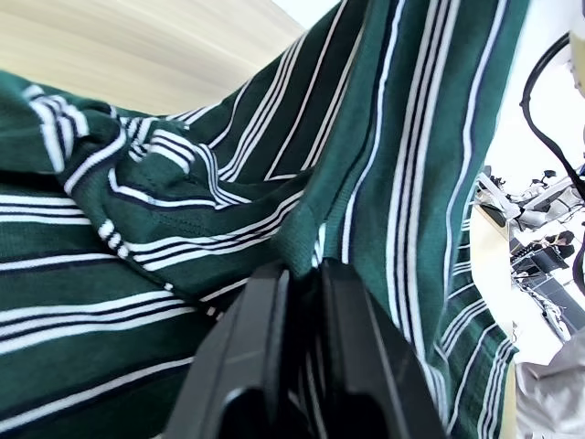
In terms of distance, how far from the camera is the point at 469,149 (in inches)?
4.08

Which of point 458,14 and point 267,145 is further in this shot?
point 267,145

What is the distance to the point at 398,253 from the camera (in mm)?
104

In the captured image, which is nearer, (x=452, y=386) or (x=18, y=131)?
(x=18, y=131)

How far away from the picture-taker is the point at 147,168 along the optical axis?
107 mm

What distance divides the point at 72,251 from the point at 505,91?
6.02 inches

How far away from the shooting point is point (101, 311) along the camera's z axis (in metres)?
0.08

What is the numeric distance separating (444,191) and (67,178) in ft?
0.42

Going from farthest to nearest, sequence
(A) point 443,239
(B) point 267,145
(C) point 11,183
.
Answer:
1. (B) point 267,145
2. (A) point 443,239
3. (C) point 11,183

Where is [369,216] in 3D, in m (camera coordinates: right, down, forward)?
(0.027, -0.008, 0.102)

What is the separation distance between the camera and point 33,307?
0.227 feet

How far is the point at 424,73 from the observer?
9.7 cm

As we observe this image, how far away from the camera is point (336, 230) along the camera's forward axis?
9.7 centimetres

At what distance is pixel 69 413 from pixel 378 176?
111 millimetres

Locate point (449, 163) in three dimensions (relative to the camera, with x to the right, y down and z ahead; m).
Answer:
(0.057, -0.028, 0.103)

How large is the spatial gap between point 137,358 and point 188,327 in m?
0.01

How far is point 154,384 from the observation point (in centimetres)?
7.7

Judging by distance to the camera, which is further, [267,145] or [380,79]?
[267,145]

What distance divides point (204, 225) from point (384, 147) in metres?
0.07

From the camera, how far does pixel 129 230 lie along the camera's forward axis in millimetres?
90

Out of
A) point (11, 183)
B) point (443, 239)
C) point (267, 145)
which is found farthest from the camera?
point (267, 145)

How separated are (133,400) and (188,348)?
1.7cm

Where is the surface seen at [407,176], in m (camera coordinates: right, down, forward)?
(0.042, -0.023, 0.104)
